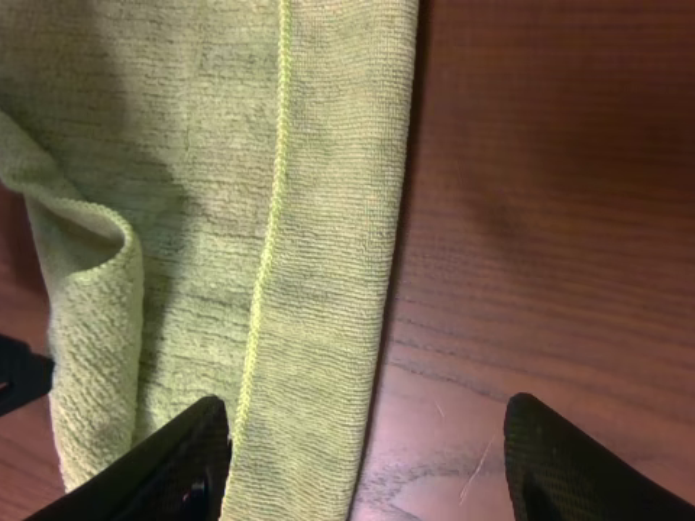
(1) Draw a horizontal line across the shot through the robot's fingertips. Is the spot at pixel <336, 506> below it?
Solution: yes
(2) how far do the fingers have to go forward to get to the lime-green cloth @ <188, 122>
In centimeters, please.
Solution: 13.9 cm
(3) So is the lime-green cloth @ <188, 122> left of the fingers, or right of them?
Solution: left
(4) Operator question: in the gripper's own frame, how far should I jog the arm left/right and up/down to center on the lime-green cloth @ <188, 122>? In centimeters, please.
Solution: left by 7.6 cm, then up by 4.0 cm
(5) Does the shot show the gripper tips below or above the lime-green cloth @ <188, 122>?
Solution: below
